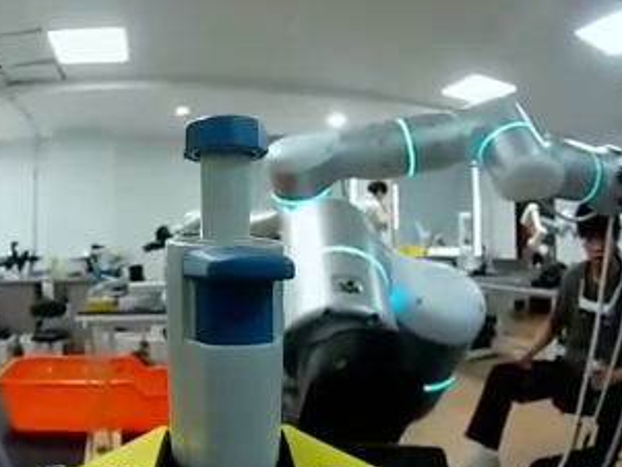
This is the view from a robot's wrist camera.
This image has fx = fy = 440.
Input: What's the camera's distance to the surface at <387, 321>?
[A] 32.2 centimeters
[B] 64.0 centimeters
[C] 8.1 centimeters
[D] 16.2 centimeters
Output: [A] 32.2 centimeters
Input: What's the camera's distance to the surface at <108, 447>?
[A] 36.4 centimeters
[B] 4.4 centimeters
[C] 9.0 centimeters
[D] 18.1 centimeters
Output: [A] 36.4 centimeters
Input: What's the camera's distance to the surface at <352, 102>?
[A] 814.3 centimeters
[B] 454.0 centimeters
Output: [B] 454.0 centimeters
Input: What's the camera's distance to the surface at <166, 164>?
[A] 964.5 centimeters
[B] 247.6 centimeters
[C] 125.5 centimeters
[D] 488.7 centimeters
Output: [D] 488.7 centimeters
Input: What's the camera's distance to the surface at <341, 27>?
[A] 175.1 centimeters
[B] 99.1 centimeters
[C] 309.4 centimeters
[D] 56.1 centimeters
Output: [C] 309.4 centimeters
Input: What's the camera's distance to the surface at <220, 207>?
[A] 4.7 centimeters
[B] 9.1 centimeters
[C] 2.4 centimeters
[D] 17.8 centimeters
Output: [B] 9.1 centimeters
